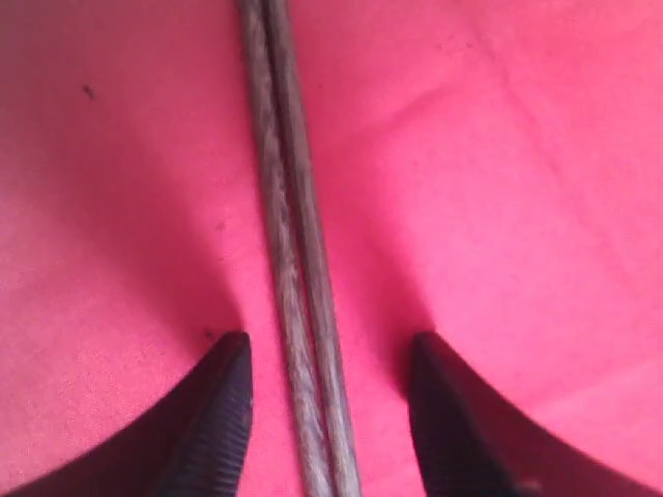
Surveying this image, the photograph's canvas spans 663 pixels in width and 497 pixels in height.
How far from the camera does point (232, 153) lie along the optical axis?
4.43 inches

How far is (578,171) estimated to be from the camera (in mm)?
111

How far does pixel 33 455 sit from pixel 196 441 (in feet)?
0.26

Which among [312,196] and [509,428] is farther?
[312,196]

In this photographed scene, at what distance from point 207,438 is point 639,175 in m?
0.10

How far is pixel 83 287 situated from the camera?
119 mm

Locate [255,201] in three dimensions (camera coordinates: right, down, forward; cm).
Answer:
(-1.7, -0.6, 11.4)

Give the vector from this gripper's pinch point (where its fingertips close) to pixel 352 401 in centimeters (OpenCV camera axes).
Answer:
(0.4, 0.7, 0.1)

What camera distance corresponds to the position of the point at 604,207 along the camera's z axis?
0.367 feet

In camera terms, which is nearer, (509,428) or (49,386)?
(509,428)

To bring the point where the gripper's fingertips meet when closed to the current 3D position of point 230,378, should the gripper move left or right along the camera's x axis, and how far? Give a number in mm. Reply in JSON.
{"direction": "left", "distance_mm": 20}

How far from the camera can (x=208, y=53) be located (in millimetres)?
109

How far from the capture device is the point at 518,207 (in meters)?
0.11

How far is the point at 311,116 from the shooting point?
0.363 feet

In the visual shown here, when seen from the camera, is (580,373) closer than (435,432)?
No

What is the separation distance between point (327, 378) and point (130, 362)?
0.154 ft

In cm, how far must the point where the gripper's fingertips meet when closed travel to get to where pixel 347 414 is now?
1.1

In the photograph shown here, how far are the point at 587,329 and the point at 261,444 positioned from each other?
0.264ft

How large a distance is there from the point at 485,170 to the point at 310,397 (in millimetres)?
65

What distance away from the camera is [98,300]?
119 mm

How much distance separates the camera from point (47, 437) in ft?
0.41

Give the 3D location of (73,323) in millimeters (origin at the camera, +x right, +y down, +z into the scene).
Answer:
(-60, 22, 120)

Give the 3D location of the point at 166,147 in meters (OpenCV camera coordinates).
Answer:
(-0.036, -0.018, 0.113)

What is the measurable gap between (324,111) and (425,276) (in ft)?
0.14
